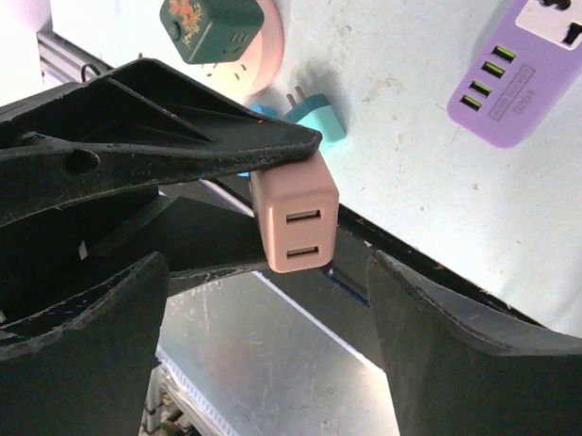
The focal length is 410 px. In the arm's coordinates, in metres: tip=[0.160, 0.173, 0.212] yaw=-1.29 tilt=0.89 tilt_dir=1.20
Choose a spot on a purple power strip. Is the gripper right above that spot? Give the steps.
Purple power strip: pixel (529, 64)
Going straight down, the gripper lands at: (271, 256)
Error right in the picture ~ 0.031 m
Error up in the picture ~ 0.062 m
Picture right, in the arm's axes = (cos(yaw), sin(yaw)) = (cos(-1.29), sin(-1.29)) = (0.277, -0.961)
Picture up, in the arm's axes = (-sin(yaw), cos(yaw)) = (0.961, 0.277)
Move = error right * picture right + error up * picture up = 0.031 * (0.277, -0.961) + 0.062 * (0.961, 0.277) = (0.068, -0.013) m
New position = tip + move = (0.160, 0.173) + (0.068, -0.013) = (0.228, 0.160) m
Distance to move = sqrt(0.068**2 + (-0.013)**2) = 0.069 m
Lined up (within 0.02 m)? 0.069 >= 0.02, so no
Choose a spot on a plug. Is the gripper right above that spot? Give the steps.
Plug: pixel (293, 188)
Going straight down, the gripper lands at: (271, 256)
Error right in the picture ~ 0.011 m
Error up in the picture ~ 0.029 m
Picture right, in the arm's axes = (cos(yaw), sin(yaw)) = (cos(-1.29), sin(-1.29)) = (0.277, -0.961)
Picture up, in the arm's axes = (-sin(yaw), cos(yaw)) = (0.961, 0.277)
Move = error right * picture right + error up * picture up = 0.011 * (0.277, -0.961) + 0.029 * (0.961, 0.277) = (0.031, -0.003) m
New position = tip + move = (0.160, 0.173) + (0.031, -0.003) = (0.191, 0.170) m
Distance to move = sqrt(0.031**2 + (-0.003)**2) = 0.031 m
Lined up (within 0.02 m)? 0.031 >= 0.02, so no
